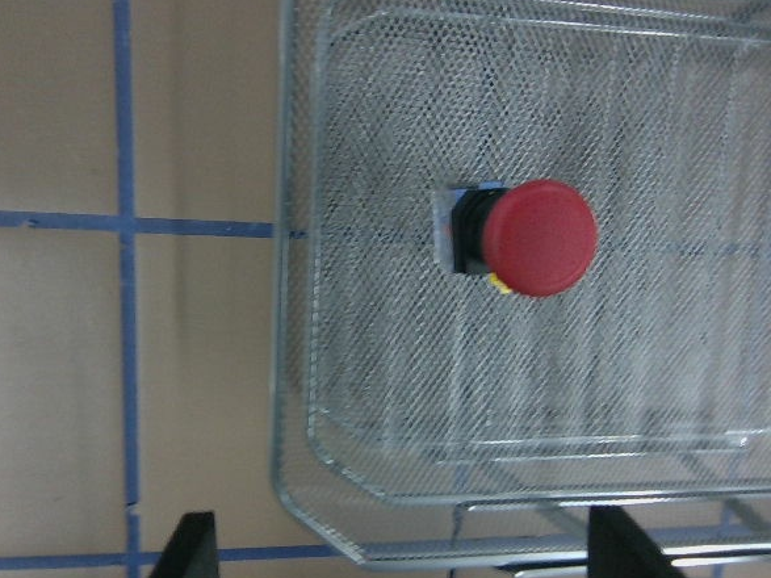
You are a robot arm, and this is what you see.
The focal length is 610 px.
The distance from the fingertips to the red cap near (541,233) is 4.1 inches.
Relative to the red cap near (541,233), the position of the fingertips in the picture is lower.
